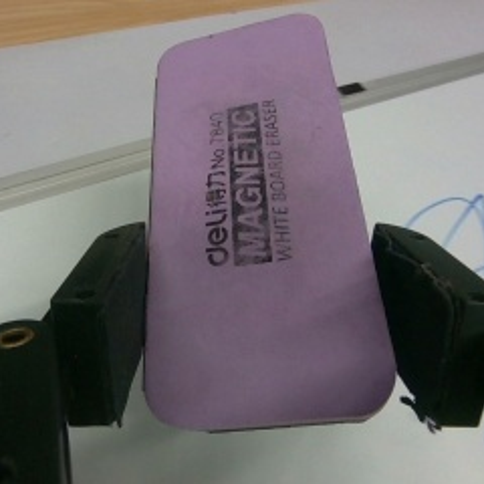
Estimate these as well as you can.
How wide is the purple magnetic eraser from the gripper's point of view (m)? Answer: ~0.049 m
